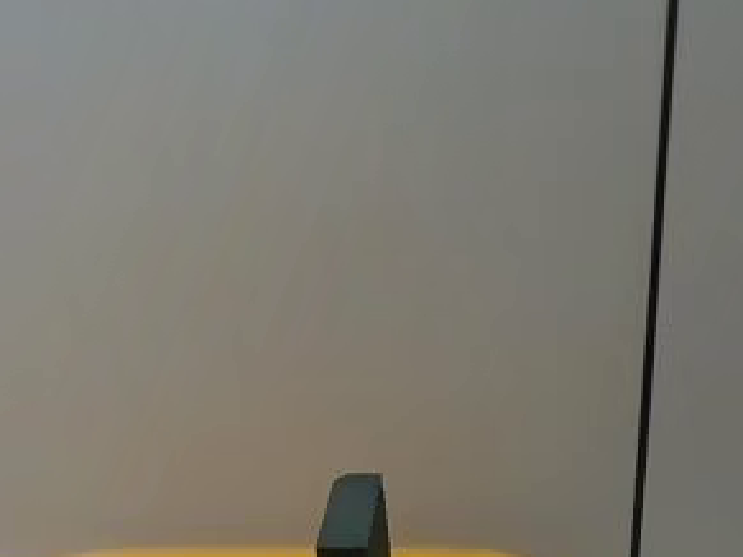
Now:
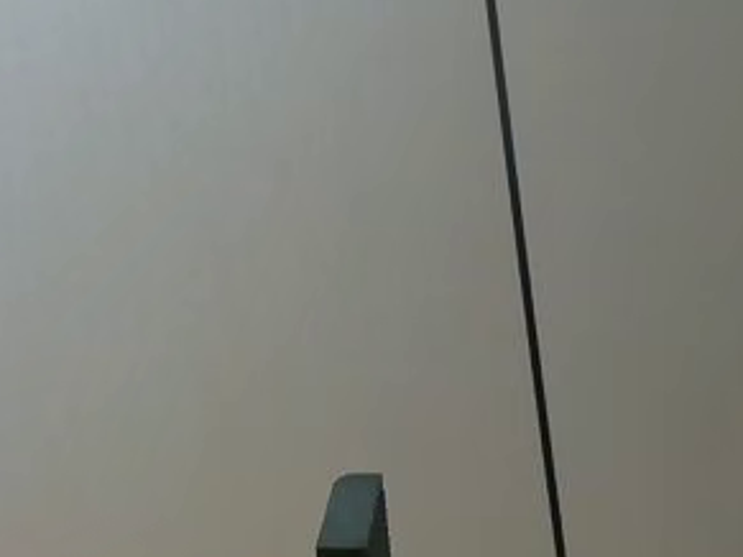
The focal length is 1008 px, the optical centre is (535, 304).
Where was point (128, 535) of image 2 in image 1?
[188, 39]
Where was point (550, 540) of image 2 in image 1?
[655, 136]
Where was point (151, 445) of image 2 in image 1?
out of view
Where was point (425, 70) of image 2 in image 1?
out of view
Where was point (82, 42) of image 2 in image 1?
out of view
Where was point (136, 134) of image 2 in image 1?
out of view
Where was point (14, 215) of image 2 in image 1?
out of view
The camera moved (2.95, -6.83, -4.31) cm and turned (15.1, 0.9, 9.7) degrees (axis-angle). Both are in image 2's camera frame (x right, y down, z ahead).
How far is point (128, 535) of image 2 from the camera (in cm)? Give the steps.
Match in image 1: (188, 39)
Lens distortion: small
Without the rotation = (188, 39) rotated by (-15.1, -0.9, -9.7) degrees = (163, 370)
Parallax in y = 370 − 535 = -165 px
Pixels from centre = 370 − 304 = 66 px
Depth = (focal length × move down − pixels from centre × move ahead) / parallax = (1008 × (-6.83) − 66 × (-4.31)) / (-165) = (-6884.64 − (-284.46)) / (-165) = -6600.18 / (-165) = 40.0 cm
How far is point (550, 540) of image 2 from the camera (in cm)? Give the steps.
Match in image 1: (655, 136)
Lens distortion: small
Without the rotation = (655, 136) rotated by (-15.1, -0.9, -9.7) degrees = (630, 386)
Parallax in y = 386 − 540 = -154 px
Pixels from centre = 386 − 304 = 82 px
Depth = (focal length × move down − pixels from centre × move ahead) / parallax = (1008 × (-6.83) − 82 × (-4.31)) / (-154) = (-6884.64 − (-353.42)) / (-154) = -6531.22 / (-154) = 42.4 cm
